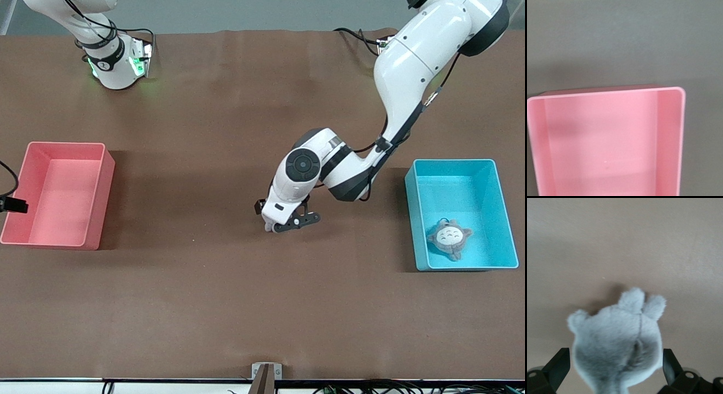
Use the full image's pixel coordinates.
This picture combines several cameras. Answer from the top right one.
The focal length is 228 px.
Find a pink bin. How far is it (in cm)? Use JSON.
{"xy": [605, 156], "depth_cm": 47.4}
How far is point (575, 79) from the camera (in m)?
0.425
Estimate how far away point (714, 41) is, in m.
0.415
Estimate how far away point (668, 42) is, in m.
0.412
